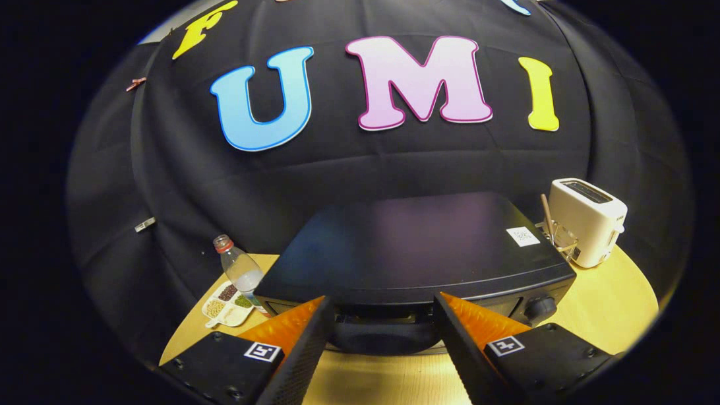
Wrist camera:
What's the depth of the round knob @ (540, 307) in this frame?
approximately 12.6 cm

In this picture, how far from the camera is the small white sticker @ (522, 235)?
approximately 19.4 cm

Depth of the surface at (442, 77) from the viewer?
approximately 43.6 cm

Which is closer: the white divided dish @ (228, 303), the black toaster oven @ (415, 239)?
the black toaster oven

